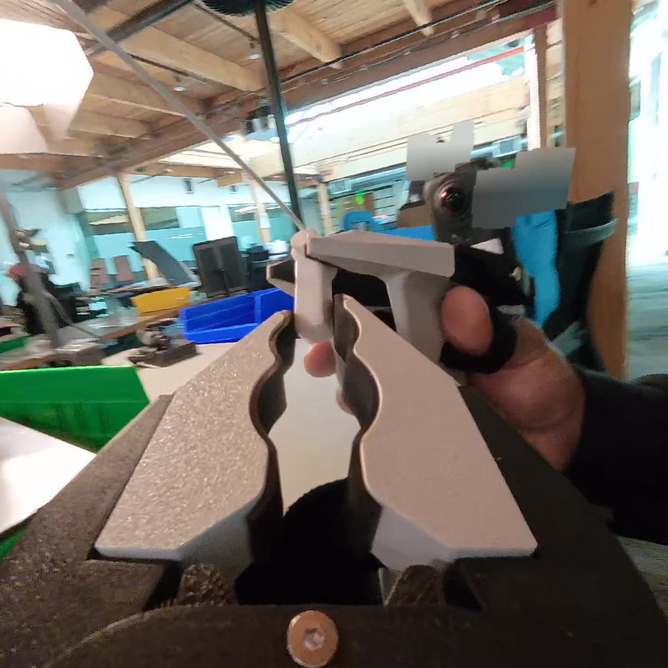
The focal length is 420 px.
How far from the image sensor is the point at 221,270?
2.27 m

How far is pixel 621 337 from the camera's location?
1505mm

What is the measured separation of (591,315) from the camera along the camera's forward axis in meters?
1.49

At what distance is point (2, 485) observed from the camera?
0.23m

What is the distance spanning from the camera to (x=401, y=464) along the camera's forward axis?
3.01 inches

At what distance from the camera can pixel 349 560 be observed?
11.0cm

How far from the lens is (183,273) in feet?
10.20

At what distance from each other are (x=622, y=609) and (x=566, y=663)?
0.046ft

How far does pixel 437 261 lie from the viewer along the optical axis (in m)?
0.17

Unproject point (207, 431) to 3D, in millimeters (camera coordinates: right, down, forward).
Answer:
(-26, 20, 82)

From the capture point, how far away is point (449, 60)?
17.122 ft

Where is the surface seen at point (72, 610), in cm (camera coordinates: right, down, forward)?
(-3.5, 3.7, 5.3)

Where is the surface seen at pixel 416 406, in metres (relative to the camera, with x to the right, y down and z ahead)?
(0.017, 0.016, 0.090)
